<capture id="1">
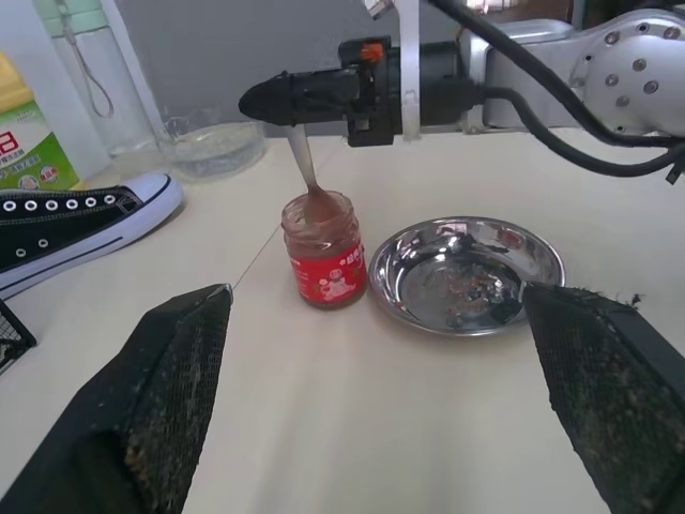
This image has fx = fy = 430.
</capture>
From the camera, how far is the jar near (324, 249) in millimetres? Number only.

322

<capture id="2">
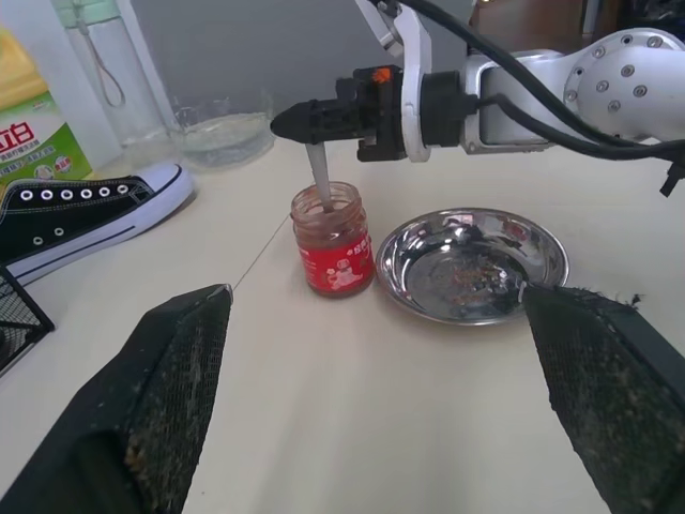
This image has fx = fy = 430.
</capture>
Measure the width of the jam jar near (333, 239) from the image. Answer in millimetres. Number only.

56

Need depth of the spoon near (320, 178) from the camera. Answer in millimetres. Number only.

322

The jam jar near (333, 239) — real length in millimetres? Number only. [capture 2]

81

